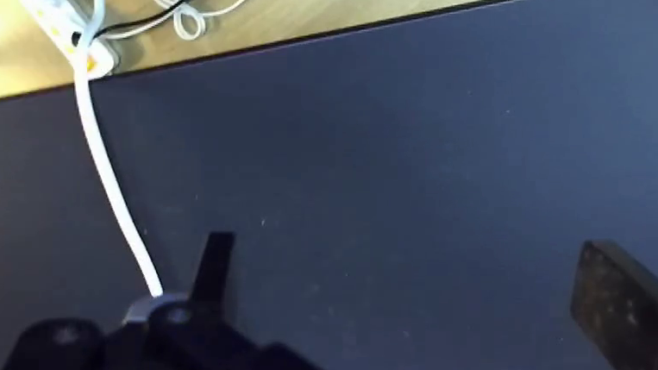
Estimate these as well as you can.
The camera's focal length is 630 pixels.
How far is the point at (498, 65) from the point at (281, 34)?
[A] 42.6 centimetres
[B] 86.3 centimetres
B
Could you estimate how much farther the point at (281, 34) is from the camera than the point at (404, 210)?
[A] 45.6 centimetres
[B] 76.4 centimetres
B
What distance is the point at (498, 65) from the camera at?
[A] 28.0 centimetres
[B] 17.1 centimetres
[C] 45.8 centimetres
C
Between the point at (404, 210) and the point at (267, 130), how far is it?
[A] 43.6 centimetres
[B] 6.7 centimetres
[C] 12.5 centimetres
[D] 23.3 centimetres
C
What's the range from the camera to the point at (36, 206)?
[A] 18.1 centimetres
[B] 51.2 centimetres
[C] 30.4 centimetres
B
Along the viewing direction, how far away is the point at (267, 130)?
[A] 84.9 centimetres
[B] 47.8 centimetres
[C] 26.9 centimetres
B
is the point at (27, 253) further away than 90 centimetres from cam
[A] No
[B] Yes
A
